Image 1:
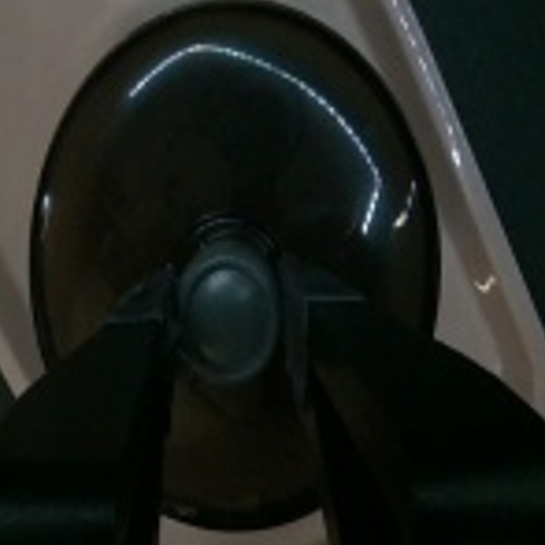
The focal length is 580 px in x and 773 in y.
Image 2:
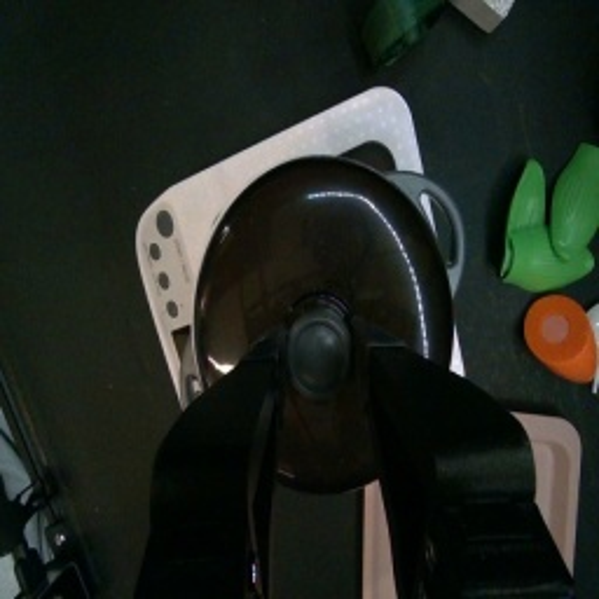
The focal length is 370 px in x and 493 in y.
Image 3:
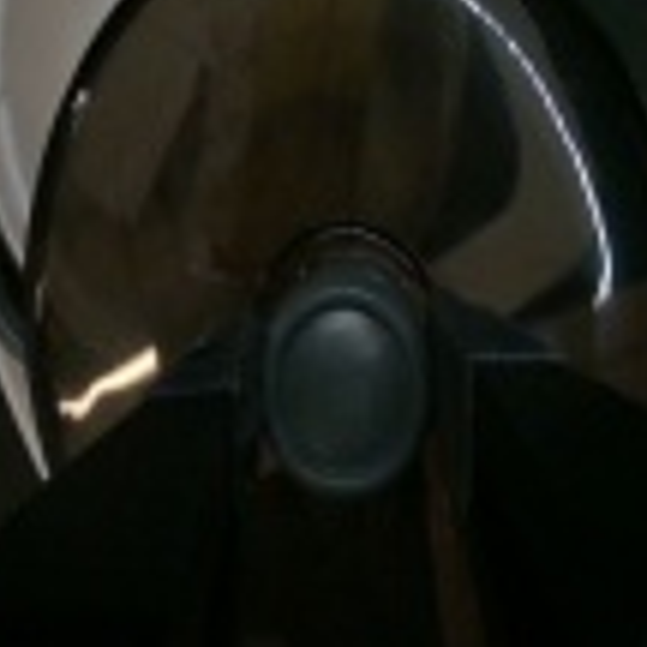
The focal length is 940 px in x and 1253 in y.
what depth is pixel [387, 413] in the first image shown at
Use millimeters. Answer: The camera depth at pixel [387, 413] in the first image shown is 84 mm.
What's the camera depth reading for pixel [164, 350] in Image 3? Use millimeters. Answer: The z-distance from the camera to pixel [164, 350] in Image 3 is 143 mm.
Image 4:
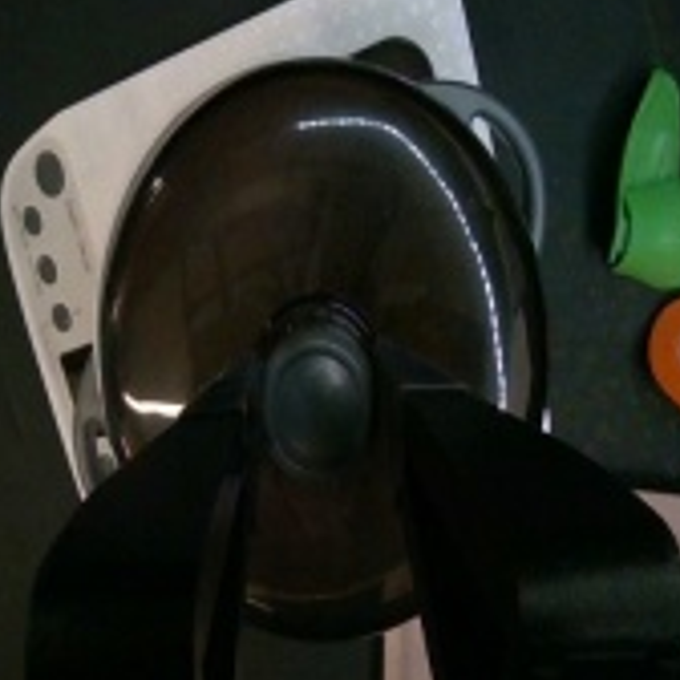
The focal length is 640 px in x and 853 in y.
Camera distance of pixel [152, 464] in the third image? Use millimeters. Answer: Measured from the camera, pixel [152, 464] in the third image is 97 mm away.
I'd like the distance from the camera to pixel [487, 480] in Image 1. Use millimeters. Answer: In camera coordinates, pixel [487, 480] in Image 1 has a depth of 77 mm.
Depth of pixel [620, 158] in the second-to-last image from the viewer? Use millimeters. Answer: The depth of pixel [620, 158] in the second-to-last image is 139 mm.
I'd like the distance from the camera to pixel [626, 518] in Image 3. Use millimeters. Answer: The camera is separated from pixel [626, 518] in Image 3 by 85 mm.
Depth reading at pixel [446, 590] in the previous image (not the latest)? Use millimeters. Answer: The estimated depth of pixel [446, 590] in the previous image (not the latest) from the camera is 143 mm.
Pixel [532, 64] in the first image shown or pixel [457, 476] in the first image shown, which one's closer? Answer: In the depth comparison of pixel [457, 476] in the first image shown and pixel [532, 64] in the first image shown, the closer one is pixel [457, 476] in the first image shown.
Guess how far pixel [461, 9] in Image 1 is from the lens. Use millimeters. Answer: The depth of pixel [461, 9] in Image 1 is 187 mm.
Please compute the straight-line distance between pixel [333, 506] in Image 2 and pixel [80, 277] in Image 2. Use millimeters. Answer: Between pixel [333, 506] in Image 2 and pixel [80, 277] in Image 2, the distance is 233 mm.
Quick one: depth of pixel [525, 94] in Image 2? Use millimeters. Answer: Judging by eye, pixel [525, 94] in Image 2 is 249 mm from the camera.
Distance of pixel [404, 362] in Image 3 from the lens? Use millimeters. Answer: The range from the camera to pixel [404, 362] in Image 3 is 116 mm.
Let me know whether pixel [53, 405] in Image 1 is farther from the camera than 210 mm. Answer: No.
